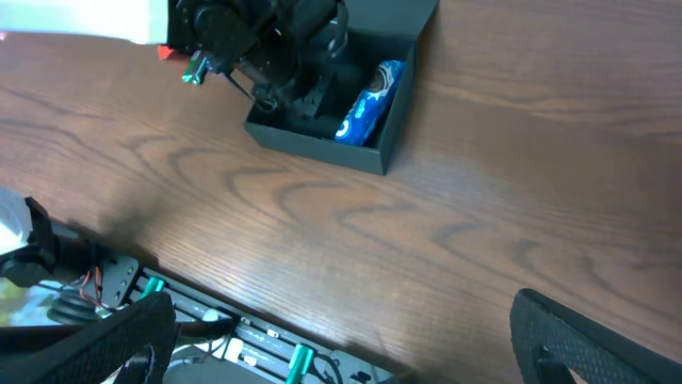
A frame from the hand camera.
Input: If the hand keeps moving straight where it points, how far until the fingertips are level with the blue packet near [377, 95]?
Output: 42.3 centimeters.
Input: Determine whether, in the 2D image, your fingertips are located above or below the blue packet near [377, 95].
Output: Below.
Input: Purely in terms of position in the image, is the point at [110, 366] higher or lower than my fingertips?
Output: Lower.
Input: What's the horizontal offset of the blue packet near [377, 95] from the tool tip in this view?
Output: 5.3 centimeters right.
